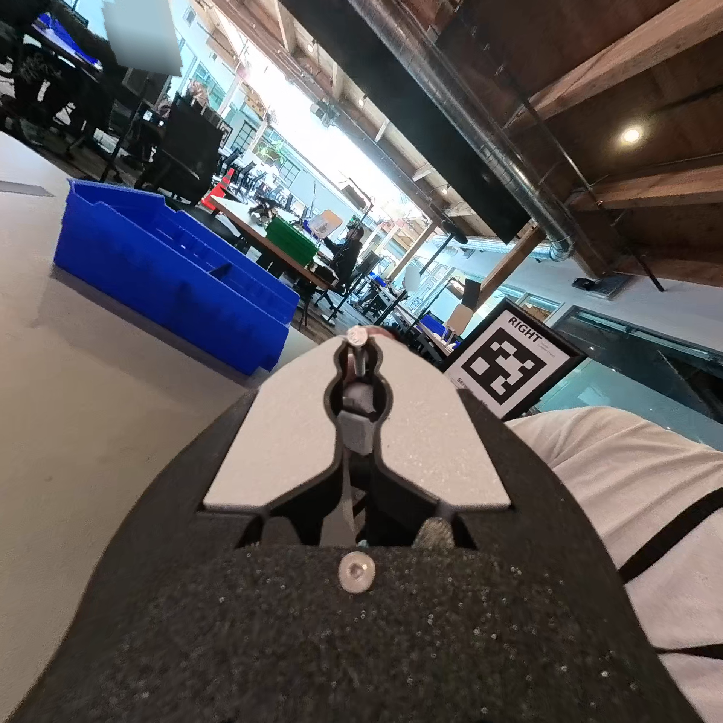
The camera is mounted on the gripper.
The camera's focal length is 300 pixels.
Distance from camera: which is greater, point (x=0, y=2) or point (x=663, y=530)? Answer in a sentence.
For point (x=0, y=2) versus point (x=663, y=530), the deeper object is point (x=0, y=2).
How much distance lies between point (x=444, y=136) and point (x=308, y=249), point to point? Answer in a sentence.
Measured in 3D, the distance from point (x=444, y=136) to point (x=308, y=249) is 10.3 feet.
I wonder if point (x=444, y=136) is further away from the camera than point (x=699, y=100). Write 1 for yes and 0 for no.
1
